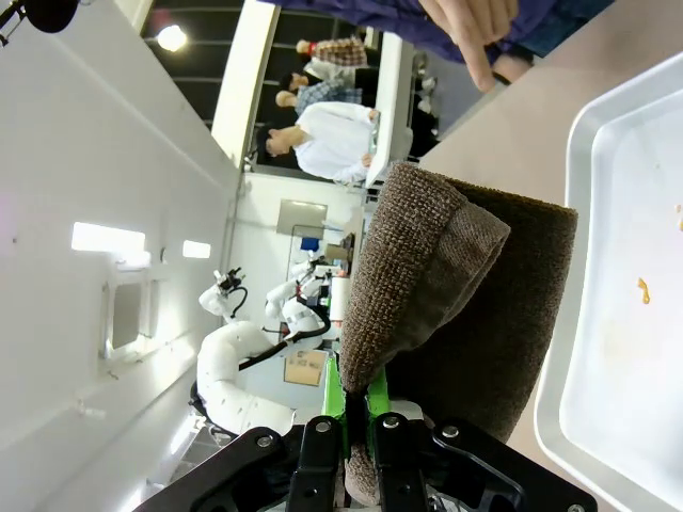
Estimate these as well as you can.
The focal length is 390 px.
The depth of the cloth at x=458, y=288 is 0.4 ft.
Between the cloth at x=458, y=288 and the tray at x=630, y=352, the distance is 0.9 ft.
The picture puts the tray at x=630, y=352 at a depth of 0.9 ft.
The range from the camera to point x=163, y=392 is 11.8 ft.
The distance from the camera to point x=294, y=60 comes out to 18.3 ft.
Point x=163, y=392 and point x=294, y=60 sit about 16.6 ft from each other.
